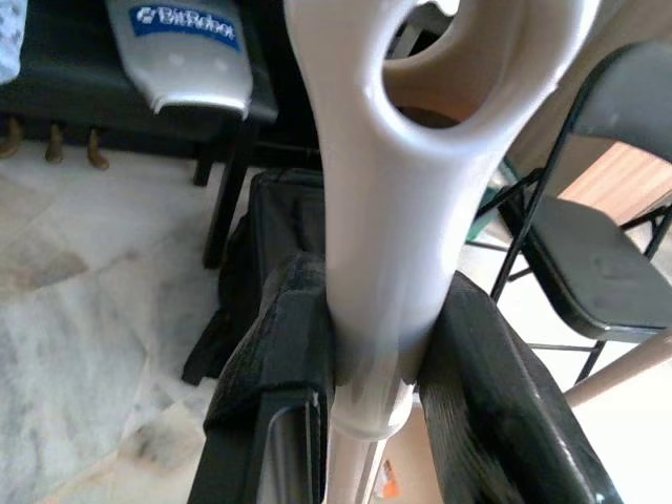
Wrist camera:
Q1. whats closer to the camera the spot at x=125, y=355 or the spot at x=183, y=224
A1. spot at x=125, y=355

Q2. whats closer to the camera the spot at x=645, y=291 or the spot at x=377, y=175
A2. spot at x=377, y=175

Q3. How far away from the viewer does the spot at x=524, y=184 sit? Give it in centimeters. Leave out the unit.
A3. 85.3

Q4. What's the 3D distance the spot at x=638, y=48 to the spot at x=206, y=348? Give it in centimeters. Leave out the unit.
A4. 91.8

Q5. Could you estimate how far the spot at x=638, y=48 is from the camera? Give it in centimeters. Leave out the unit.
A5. 72.2

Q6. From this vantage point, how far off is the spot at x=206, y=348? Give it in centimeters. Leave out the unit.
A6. 78.6

